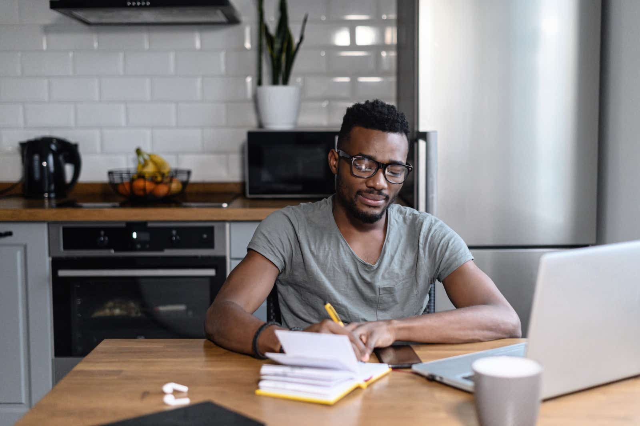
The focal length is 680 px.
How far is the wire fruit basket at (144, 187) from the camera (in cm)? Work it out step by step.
Opposite edges: (108, 183), (189, 182)
Real size ≈ 34.2 cm
Apparent size = sqrt((189 - 108)^2 + (183 - 182)^2) = 81 px
Depth = focal length * real size / apparent size = 680 * 34.2 / 81 = 287.1 cm
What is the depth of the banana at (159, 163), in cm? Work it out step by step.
Opposite edges: (155, 154), (165, 173)
Real size ≈ 9.7 cm
Apparent size = sqrt((165 - 155)^2 + (173 - 154)^2) = 21 px
Depth = focal length * real size / apparent size = 680 * 9.7 / 21 = 314.1 cm
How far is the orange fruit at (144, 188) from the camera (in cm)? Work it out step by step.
Opposite edges: (131, 185), (155, 185)
Real size ≈ 10.1 cm
Apparent size = 155 - 131 = 24 px
Depth = focal length * real size / apparent size = 680 * 10.1 / 24 = 286.2 cm
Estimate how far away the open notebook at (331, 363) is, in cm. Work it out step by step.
Opposite edges: (266, 354), (390, 371)
Real size ≈ 20.1 cm
Apparent size = sqrt((390 - 266)^2 + (371 - 354)^2) = 125 px
Depth = focal length * real size / apparent size = 680 * 20.1 / 125 = 109.3 cm
